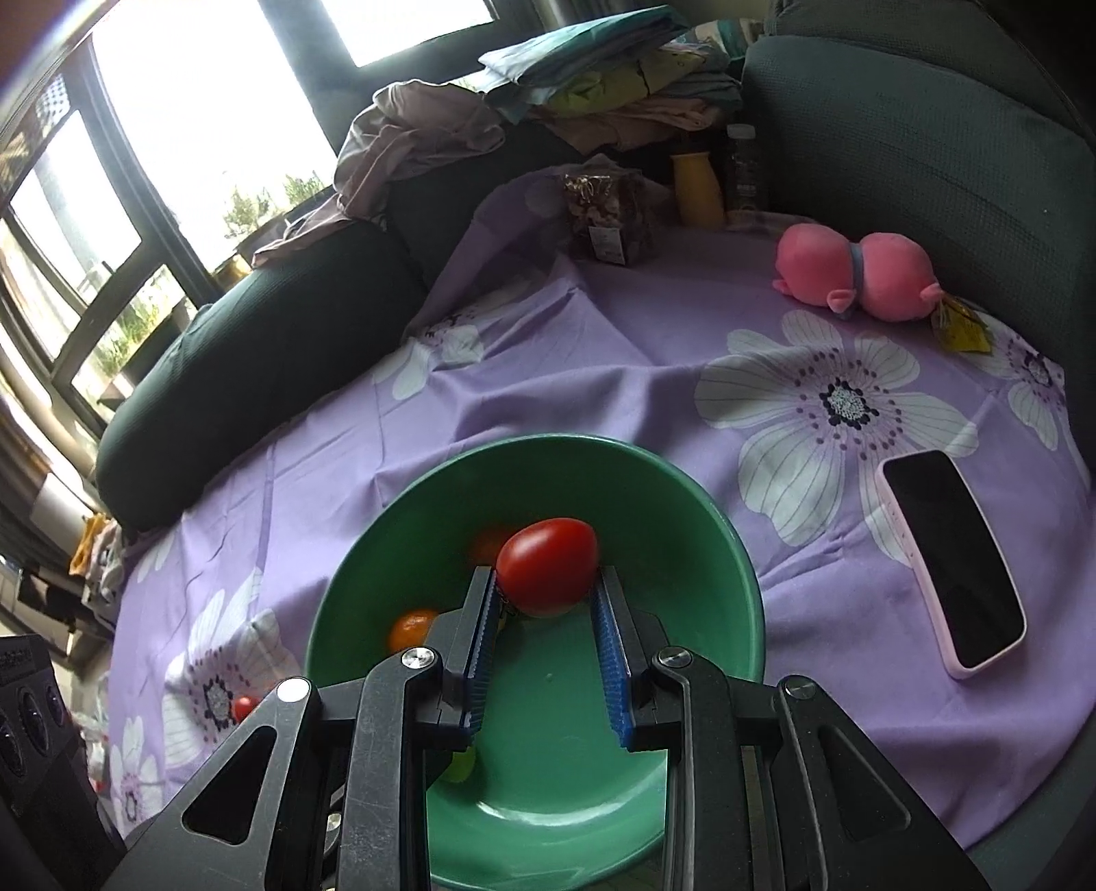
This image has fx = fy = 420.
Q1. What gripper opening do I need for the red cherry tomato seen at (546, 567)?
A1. About 2.8 centimetres across.

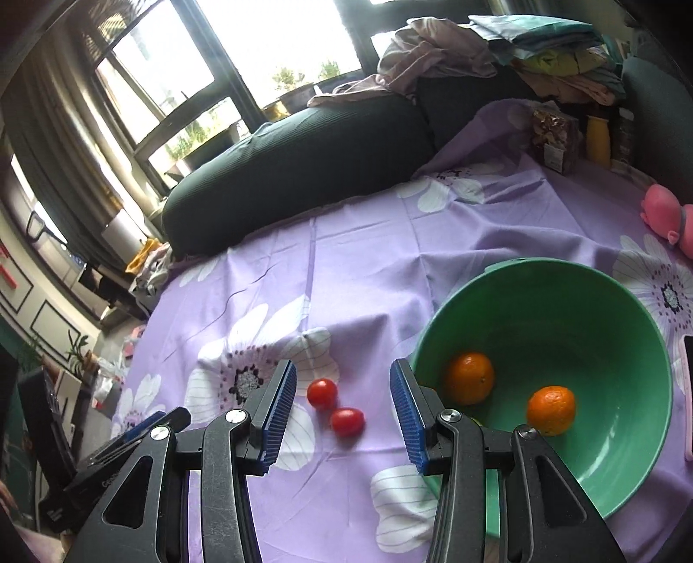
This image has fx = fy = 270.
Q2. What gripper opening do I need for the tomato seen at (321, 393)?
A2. About 3.0 centimetres across.

